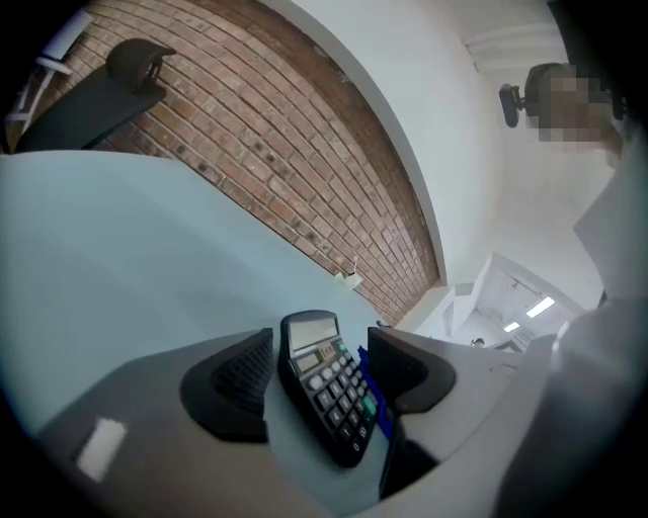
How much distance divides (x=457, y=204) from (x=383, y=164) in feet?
1.95

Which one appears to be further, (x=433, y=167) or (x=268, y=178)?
(x=433, y=167)

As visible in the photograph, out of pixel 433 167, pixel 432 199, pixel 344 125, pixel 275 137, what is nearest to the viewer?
pixel 275 137

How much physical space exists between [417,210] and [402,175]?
28.2cm

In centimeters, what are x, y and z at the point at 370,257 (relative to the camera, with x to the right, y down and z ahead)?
(27.3, 0.3, 89.6)

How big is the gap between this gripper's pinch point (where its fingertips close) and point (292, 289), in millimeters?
239

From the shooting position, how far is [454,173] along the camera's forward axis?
65.0cm

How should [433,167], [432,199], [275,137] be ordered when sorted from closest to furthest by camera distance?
[275,137], [433,167], [432,199]

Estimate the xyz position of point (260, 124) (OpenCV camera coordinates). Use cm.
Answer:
(-22.4, -46.5, 41.4)

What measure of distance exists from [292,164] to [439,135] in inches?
28.33

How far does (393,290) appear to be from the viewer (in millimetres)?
1184

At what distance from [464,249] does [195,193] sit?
1.75 meters

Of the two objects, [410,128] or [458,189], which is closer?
[410,128]

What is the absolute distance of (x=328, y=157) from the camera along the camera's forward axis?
55.7 cm

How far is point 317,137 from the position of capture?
505 millimetres

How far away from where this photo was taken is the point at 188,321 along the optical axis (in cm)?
10.9

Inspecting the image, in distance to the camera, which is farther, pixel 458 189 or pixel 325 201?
pixel 458 189

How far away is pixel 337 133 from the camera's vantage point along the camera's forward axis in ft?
1.71

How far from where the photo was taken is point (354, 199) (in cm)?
68.9

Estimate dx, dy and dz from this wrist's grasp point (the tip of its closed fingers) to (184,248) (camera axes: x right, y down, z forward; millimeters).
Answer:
(-201, -65, 58)

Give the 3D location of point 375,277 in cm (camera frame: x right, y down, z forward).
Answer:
(34.4, 14.2, 100.7)

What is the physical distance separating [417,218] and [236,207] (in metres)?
1.03

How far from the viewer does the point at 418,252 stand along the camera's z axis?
109.3cm

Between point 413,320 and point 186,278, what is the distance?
192.4 centimetres

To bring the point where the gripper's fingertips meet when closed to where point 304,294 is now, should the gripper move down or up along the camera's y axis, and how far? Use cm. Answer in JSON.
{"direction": "down", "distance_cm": 3.9}

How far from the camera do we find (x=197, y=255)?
18.1 centimetres

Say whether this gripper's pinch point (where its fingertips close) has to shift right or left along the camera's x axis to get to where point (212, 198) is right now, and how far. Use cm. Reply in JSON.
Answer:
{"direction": "left", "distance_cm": 32.6}
